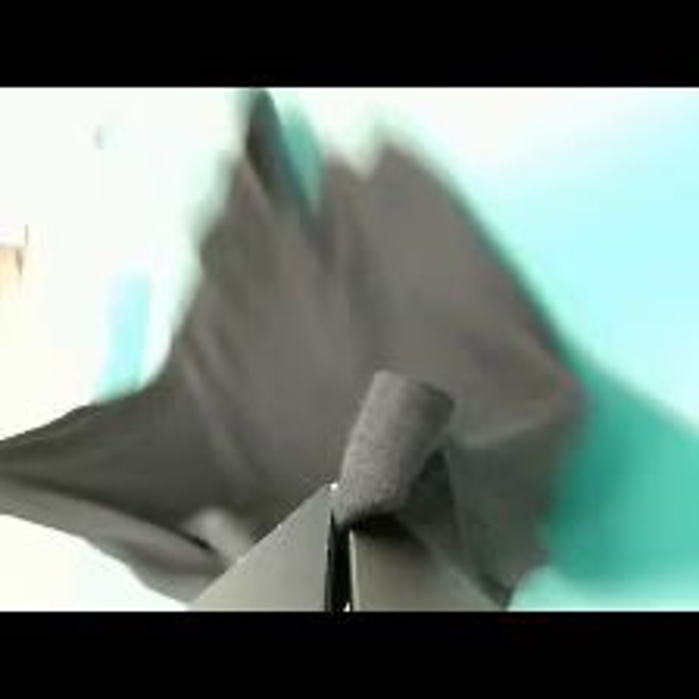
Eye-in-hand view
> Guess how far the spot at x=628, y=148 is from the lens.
~34.2 cm
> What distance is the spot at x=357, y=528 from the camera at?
~14.0 cm
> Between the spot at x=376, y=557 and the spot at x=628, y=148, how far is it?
~29.6 cm
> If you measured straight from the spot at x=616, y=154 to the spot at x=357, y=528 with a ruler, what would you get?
~28.5 cm
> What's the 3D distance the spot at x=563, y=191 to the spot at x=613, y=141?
~3.1 cm
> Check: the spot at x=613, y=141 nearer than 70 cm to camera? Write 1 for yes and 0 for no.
1
